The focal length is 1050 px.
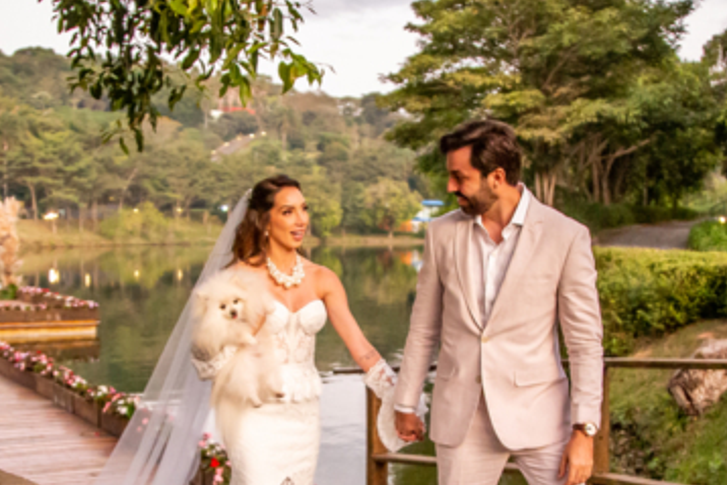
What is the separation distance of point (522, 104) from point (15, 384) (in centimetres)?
2041

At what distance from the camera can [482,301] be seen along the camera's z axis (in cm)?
315

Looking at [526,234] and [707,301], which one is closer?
[526,234]

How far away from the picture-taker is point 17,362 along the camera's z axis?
43.6 feet

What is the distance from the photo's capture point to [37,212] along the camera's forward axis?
71.2 m

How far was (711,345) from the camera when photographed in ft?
37.4

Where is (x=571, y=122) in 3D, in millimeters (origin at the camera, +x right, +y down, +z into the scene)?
(5806, -3304, 30080)

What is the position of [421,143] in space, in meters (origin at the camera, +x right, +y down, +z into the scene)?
(1.84, -3.16, 34.26)

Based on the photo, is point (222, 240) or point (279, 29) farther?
point (222, 240)

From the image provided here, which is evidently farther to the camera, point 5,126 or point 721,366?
point 5,126

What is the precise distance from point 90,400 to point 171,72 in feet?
19.5

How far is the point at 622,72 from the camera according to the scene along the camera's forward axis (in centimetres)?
3188

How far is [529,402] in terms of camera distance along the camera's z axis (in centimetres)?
311

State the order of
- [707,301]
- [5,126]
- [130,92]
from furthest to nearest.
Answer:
1. [5,126]
2. [707,301]
3. [130,92]

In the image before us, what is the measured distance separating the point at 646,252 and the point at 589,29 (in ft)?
52.4

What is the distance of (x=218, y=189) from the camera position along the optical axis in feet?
262

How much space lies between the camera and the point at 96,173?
72234mm

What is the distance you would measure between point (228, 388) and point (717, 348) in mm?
8488

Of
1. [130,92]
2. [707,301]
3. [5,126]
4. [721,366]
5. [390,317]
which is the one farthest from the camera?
[5,126]

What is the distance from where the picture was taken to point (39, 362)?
1239 cm

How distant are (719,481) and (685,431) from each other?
1978mm

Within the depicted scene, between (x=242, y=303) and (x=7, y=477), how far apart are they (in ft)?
6.65

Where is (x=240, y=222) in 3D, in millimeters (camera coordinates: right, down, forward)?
(-470, -74, 3992)
